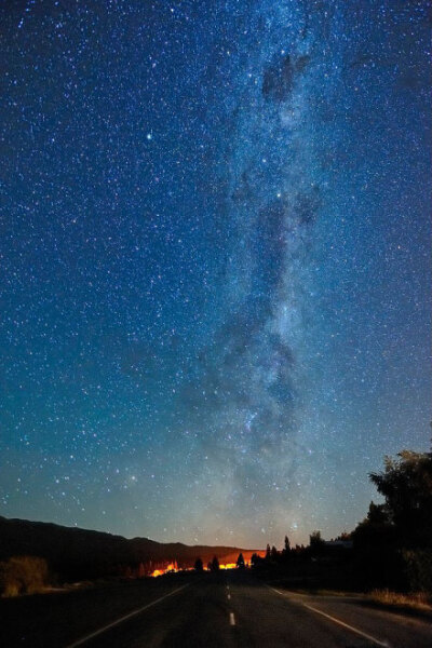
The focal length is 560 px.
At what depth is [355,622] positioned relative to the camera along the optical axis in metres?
14.1

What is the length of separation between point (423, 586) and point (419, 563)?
3.04ft

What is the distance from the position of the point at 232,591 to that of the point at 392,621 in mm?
16327

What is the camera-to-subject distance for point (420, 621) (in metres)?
14.6

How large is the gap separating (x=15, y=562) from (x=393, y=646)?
26734mm

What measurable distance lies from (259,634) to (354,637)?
199 cm

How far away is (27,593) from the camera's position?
94.0ft

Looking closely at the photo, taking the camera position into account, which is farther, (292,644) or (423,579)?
(423,579)

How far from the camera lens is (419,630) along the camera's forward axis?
41.9ft

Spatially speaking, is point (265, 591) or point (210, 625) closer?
point (210, 625)

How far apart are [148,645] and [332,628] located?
185 inches

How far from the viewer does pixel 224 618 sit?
15.5 m

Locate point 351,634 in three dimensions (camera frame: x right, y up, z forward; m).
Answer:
(2.83, -6.48, 11.78)

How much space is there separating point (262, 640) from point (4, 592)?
20.7 metres

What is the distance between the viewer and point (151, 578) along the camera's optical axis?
56.4 m

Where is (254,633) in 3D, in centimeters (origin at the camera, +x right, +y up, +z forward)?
(82, -665, 1213)

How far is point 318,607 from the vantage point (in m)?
18.8

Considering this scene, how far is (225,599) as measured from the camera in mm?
22750

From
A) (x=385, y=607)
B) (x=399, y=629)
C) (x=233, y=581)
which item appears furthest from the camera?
(x=233, y=581)

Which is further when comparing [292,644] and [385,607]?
[385,607]

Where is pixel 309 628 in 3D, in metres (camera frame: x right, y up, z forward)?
(2.15, -7.00, 13.00)

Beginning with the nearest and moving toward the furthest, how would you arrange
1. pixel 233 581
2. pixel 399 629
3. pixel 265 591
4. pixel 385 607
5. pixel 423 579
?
pixel 399 629 → pixel 385 607 → pixel 423 579 → pixel 265 591 → pixel 233 581

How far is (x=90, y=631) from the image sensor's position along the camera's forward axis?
1243cm
